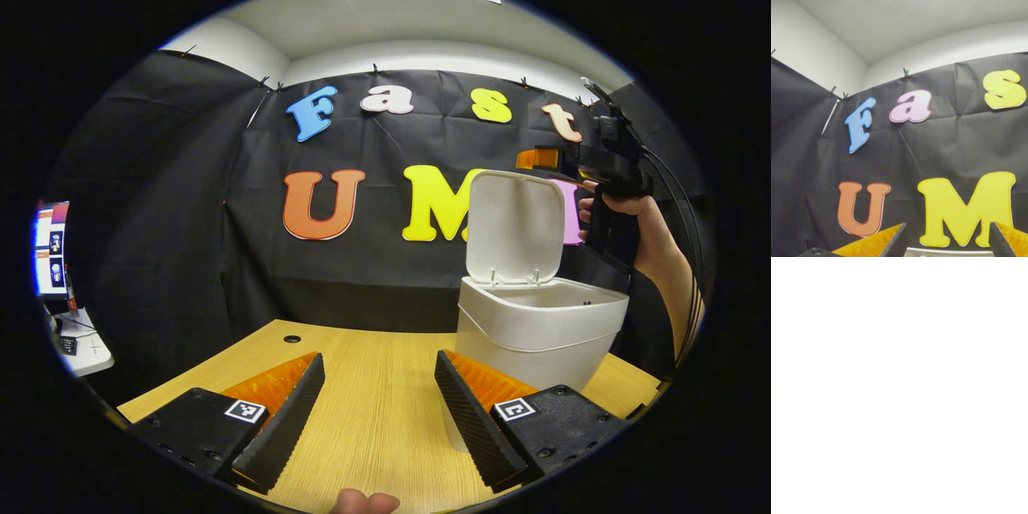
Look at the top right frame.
**Question:** The spot at pixel x=910, y=51 — depth?
**Answer:** about 164.5 cm

**Question:** Looking at this photo, what's the depth of the spot at pixel x=830, y=228?
**Answer:** about 69.6 cm

**Question:** quick q: the spot at pixel x=963, y=250 under 60 cm from the cam? Answer yes or no.
**Answer:** yes

**Question:** Could you estimate how far the spot at pixel x=945, y=40 is from the camera?
**Answer:** about 145.0 cm

**Question:** I'd like the distance from the camera to the spot at pixel x=1014, y=195.
**Answer:** about 38.6 cm

**Question:** Tell me how far it is between the spot at pixel x=912, y=53 and the spot at pixel x=945, y=40.
**Answer:** about 34.8 cm

**Question:** Less than 110 cm between the lens and the spot at pixel x=912, y=53? Answer yes or no.
**Answer:** no

